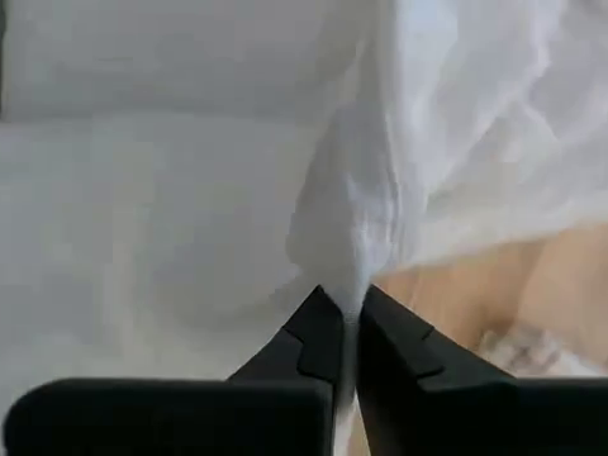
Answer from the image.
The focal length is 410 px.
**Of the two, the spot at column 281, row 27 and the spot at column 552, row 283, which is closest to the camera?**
spot at column 281, row 27

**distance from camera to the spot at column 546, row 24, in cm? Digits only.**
24.5

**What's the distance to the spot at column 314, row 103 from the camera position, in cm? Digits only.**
20.9

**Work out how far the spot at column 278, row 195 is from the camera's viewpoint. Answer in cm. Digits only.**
21.3

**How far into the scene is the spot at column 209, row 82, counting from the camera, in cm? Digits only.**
19.2

